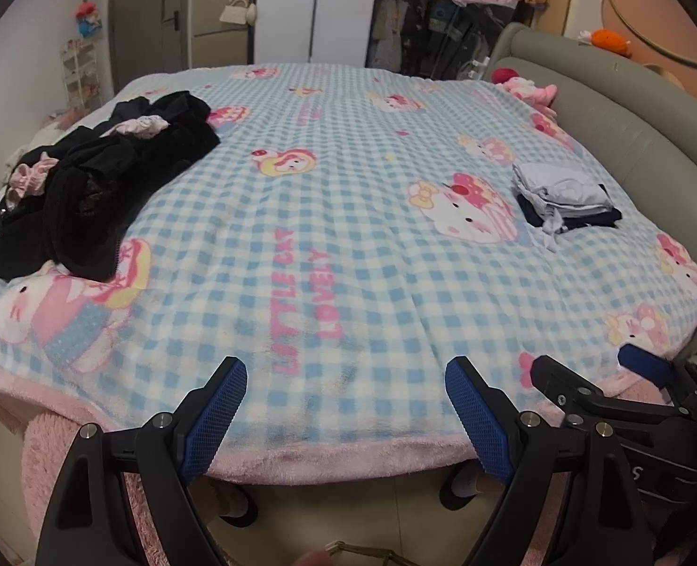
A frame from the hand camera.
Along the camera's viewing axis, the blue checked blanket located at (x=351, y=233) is 33.5 centimetres out.
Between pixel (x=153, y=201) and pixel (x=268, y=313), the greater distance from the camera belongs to pixel (x=153, y=201).
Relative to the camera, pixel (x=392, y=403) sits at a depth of 22.2 centimetres.
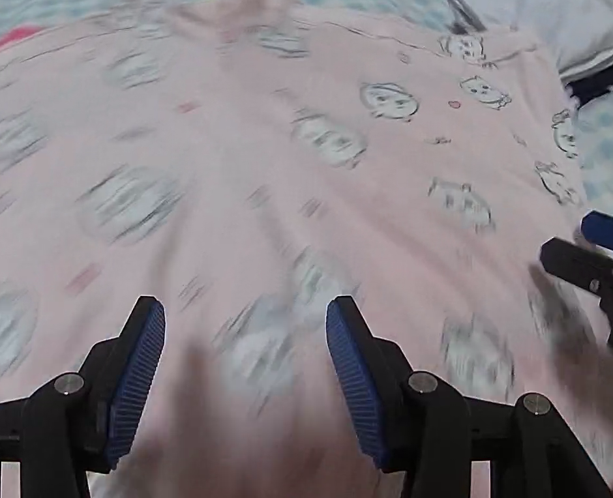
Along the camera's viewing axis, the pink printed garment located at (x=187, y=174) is 19.3 centimetres out.
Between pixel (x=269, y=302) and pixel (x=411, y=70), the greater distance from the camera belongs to pixel (x=411, y=70).
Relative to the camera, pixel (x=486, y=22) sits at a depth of 30.5 centimetres.
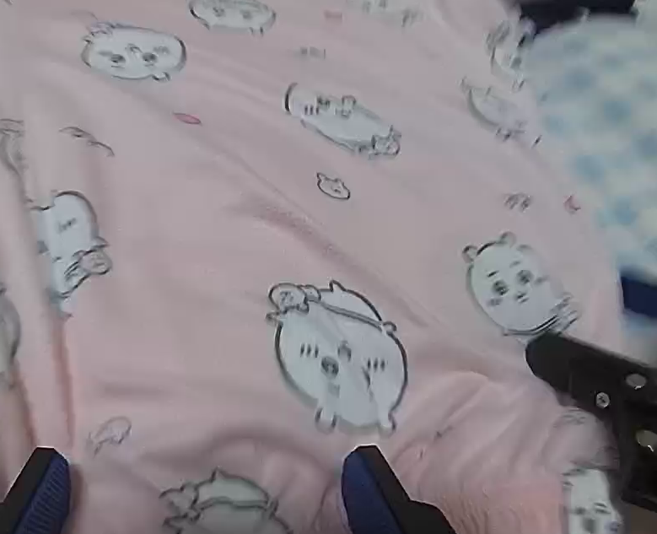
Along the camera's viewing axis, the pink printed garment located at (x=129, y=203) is 14.3 centimetres out.
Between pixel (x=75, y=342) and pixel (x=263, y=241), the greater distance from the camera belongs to pixel (x=263, y=241).
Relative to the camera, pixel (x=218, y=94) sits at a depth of 18.6 centimetres.
